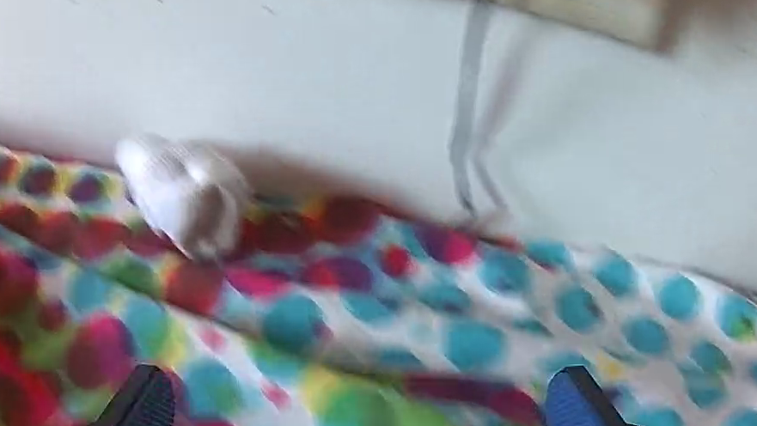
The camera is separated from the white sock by 7.8 inches.
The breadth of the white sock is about 1.6 inches.
